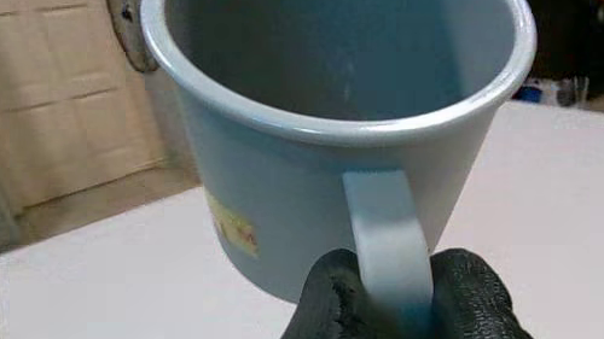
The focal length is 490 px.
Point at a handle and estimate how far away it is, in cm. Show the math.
Location: (394, 256)
Edge pixels: (361, 278), (428, 265)
Span in pixels = sqrt((428 - 361)**2 + (278 - 265)**2) = 68 px
Physical span ~ 1.1 cm
Distance = focal length * physical span / span in pixels = 490 * 1.1 / 68 = 7.9 cm
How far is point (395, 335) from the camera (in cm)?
8.0
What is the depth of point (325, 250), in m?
0.12
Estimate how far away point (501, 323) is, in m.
0.07
